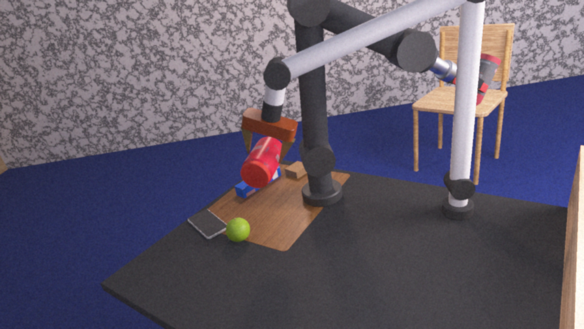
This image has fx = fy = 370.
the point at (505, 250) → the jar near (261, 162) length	62 cm.
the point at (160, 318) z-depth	86 cm.
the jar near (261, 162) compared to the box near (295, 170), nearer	The jar.
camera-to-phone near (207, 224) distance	117 cm.
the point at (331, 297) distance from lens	84 cm.
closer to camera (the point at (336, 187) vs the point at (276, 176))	The point at (336, 187).
